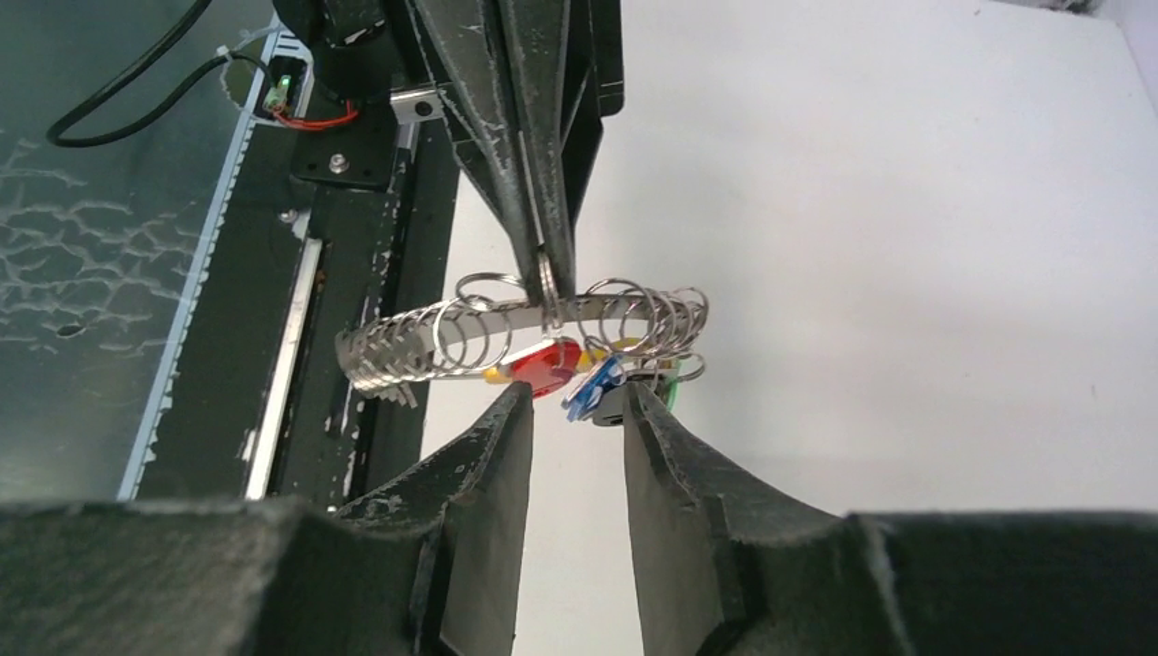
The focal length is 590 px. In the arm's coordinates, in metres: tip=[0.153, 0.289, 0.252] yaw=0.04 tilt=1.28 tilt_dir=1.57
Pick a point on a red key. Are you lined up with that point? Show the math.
Red key: at (544, 369)
Where the gripper would land if lowered straight down: (534, 499)
Offset right in the image ≈ -0.008 m
Offset up in the image ≈ 0.011 m
Image right, in the arm's axes = (cos(yaw), sin(yaw)) = (cos(0.04), sin(0.04)) = (0.999, 0.040)
Image up, in the arm's axes = (-sin(yaw), cos(yaw)) = (-0.040, 0.999)
Move = offset right × image right + offset up × image up = -0.008 × (0.999, 0.040) + 0.011 × (-0.040, 0.999) = (-0.008, 0.011) m
Goal = tip + move = (0.153, 0.289) + (-0.008, 0.011) = (0.145, 0.300) m
Distance to move = √((-0.008)² + 0.011²) = 0.014 m
Lined up (within 0.02 m)? 0.014 < 0.02, so yes
